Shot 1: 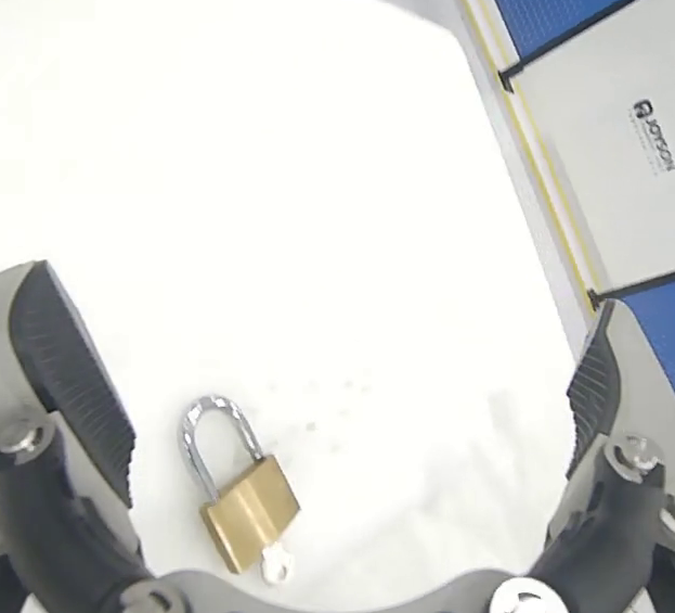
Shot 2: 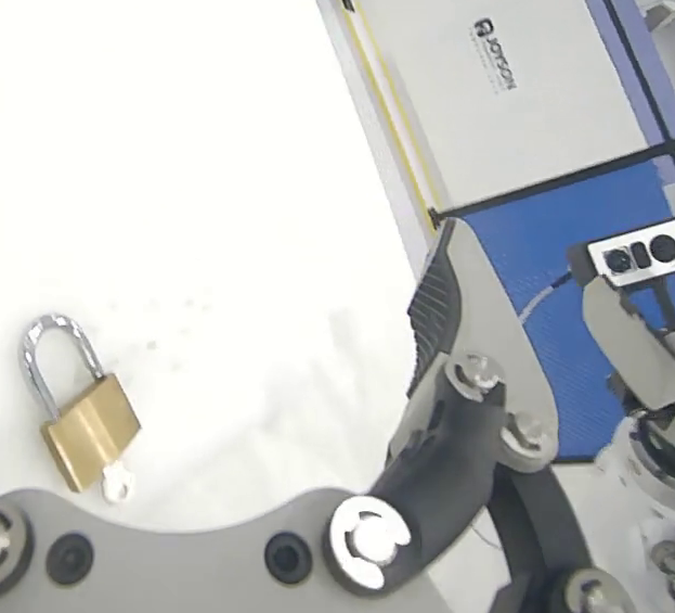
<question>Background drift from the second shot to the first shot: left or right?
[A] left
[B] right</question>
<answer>[B]</answer>
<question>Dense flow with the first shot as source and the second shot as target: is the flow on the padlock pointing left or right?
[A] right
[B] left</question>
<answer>[B]</answer>
